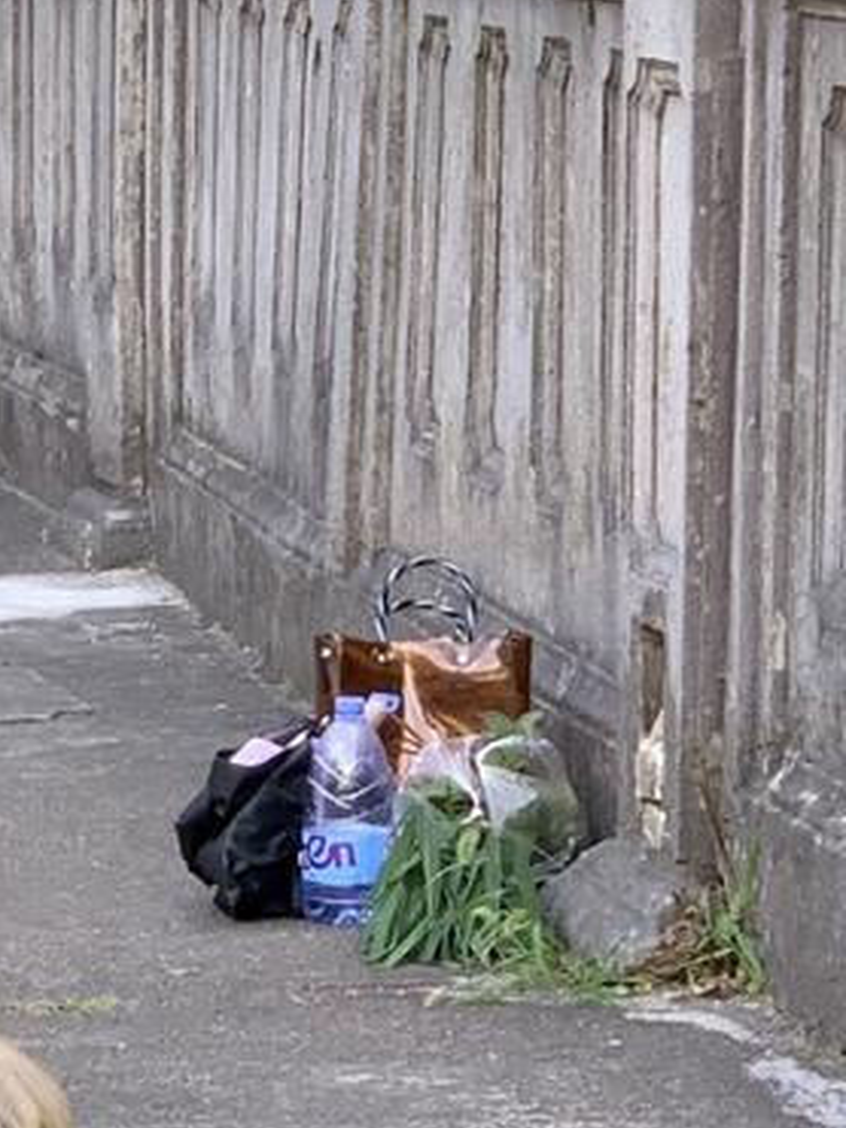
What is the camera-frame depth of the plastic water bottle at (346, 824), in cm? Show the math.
Edge pixels: (362, 697), (336, 925)
True size across the line of sight ≈ 33.4 cm
Apparent size = sqrt((362 - 336)^2 + (925 - 697)^2) = 229 px
Focal length ≈ 8250 px
Distance from the camera = focal length * true size / apparent size = 8250 * 33.4 / 229 = 1203.3 cm
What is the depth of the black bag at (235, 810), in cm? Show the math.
Edge pixels: (258, 734), (240, 923)
True size across the line of sight ≈ 27.8 cm
Apparent size = sqrt((258 - 240)^2 + (923 - 734)^2) = 190 px
Distance from the camera = focal length * true size / apparent size = 8250 * 27.8 / 190 = 1207.1 cm
